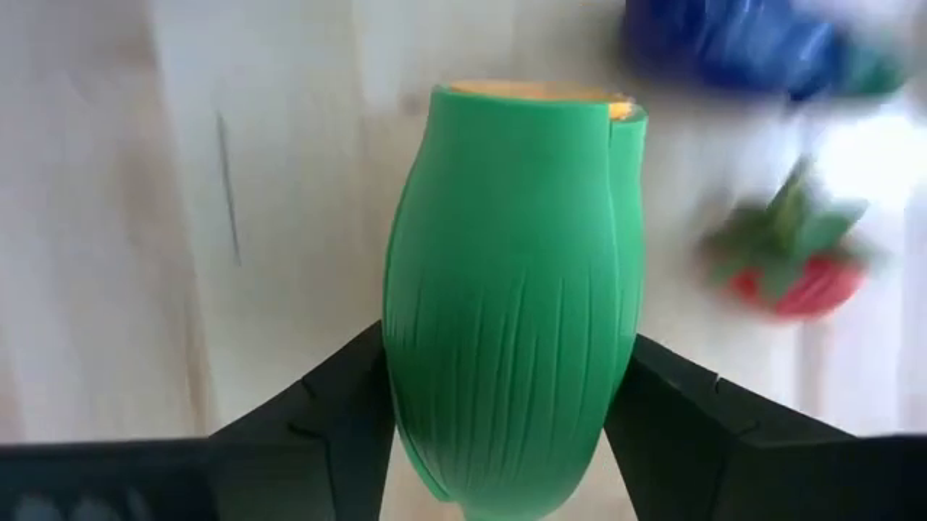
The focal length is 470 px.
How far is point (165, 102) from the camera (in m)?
0.112
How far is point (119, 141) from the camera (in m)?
0.112
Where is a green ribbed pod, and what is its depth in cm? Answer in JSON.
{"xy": [513, 282], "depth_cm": 6.9}
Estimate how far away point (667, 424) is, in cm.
7.3
